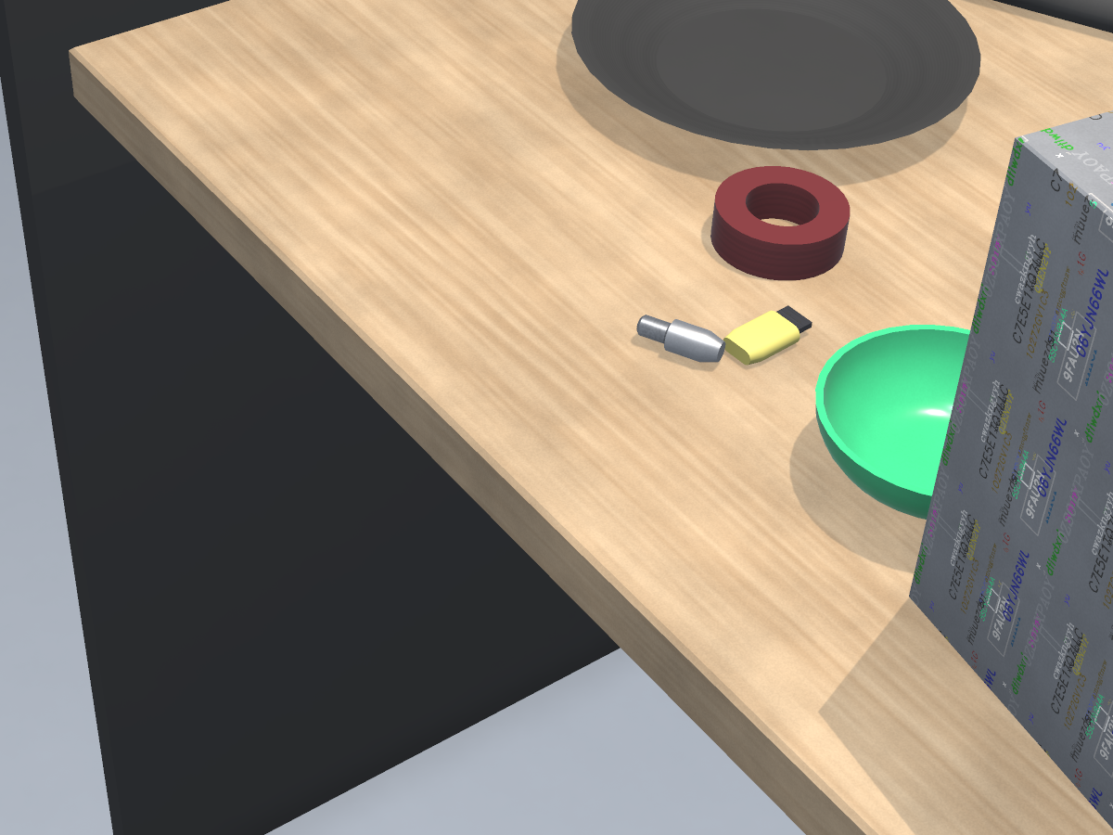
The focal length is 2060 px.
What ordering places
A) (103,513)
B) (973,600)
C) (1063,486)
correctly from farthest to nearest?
(103,513) > (973,600) > (1063,486)

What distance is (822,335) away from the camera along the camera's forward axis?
850mm

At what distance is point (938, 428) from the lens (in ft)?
2.634

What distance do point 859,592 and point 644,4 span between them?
1.298 feet

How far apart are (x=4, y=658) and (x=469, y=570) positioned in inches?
16.50

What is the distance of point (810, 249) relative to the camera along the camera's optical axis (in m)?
0.868

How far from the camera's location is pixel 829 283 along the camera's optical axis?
877mm

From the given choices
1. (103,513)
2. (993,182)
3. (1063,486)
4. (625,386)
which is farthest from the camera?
(103,513)

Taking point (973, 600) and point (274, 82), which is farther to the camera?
point (274, 82)

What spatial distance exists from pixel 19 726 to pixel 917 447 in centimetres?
101.8

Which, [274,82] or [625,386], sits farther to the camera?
[274,82]

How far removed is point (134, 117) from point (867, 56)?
1.163 feet

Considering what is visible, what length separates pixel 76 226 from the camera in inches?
43.90

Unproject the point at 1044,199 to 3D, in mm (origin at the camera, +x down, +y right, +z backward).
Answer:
(-64, 143, -605)

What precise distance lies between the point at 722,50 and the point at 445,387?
286 mm

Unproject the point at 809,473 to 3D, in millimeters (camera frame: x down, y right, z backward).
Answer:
(21, 96, -786)

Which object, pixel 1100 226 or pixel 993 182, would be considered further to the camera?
pixel 993 182

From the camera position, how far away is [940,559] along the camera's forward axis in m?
0.712

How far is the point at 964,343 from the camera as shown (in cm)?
80.6

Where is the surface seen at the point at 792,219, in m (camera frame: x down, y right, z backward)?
(-0.087, 0.104, -0.908)

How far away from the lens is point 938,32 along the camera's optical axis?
1007 mm

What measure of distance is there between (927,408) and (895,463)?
35 mm

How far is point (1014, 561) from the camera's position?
0.671m
